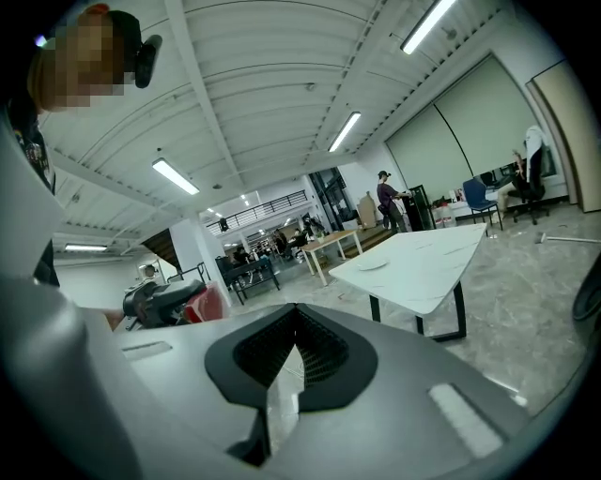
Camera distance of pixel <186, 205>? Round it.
3.3 metres.
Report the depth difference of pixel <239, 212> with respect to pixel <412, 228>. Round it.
Roughly 1.7 metres farther from the camera.
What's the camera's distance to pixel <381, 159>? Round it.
Estimated at 3.7 metres.
